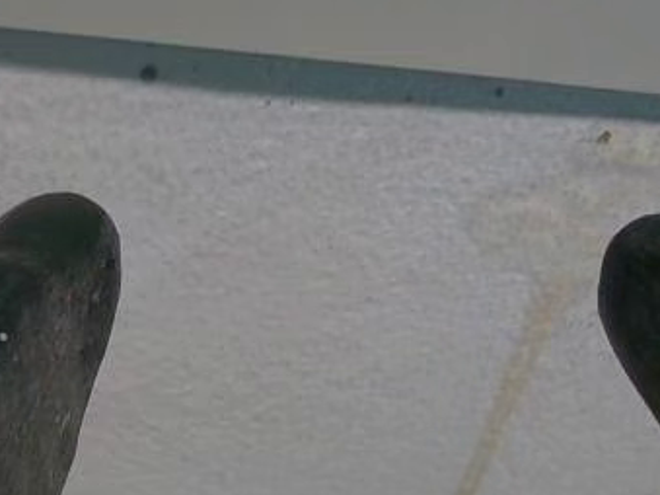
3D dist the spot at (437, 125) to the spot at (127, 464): 15.8 centimetres
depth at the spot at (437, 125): 20.3 centimetres
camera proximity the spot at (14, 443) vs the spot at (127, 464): the spot at (14, 443)
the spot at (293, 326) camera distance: 24.3 centimetres
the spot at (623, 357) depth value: 10.1 centimetres
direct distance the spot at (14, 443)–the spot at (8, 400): 0.5 centimetres
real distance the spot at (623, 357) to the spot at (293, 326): 15.0 centimetres
